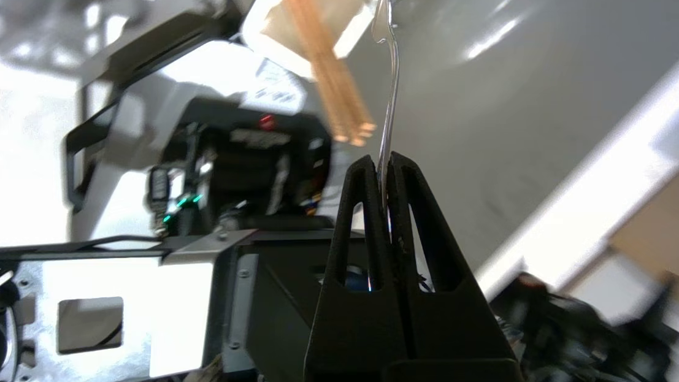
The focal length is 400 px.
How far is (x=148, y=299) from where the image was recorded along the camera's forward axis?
387 mm

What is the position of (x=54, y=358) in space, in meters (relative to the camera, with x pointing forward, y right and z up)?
(0.371, -0.263, -0.154)

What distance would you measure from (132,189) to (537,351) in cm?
63.4

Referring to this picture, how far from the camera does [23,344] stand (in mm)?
358

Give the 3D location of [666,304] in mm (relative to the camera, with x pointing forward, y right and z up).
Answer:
(450, 376, -131)

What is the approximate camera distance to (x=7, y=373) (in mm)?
352

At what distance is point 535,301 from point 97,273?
1.720 ft

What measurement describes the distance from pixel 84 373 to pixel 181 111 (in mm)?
361

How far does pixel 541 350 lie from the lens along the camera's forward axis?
20.37 inches

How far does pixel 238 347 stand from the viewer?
44.4 cm

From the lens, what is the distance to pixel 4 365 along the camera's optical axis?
347 mm

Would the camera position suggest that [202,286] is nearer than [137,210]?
Yes

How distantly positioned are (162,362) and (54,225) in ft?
2.025

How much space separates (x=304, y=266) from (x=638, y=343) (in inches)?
15.28

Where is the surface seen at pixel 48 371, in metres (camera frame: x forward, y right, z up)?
(0.372, -0.268, -0.167)

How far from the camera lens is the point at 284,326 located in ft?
1.208

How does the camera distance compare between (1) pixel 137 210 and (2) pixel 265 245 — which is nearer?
(2) pixel 265 245

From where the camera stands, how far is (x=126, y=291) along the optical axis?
378 mm

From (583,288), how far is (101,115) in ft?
6.936

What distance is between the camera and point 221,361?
0.440 m

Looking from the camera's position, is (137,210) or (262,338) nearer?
(262,338)
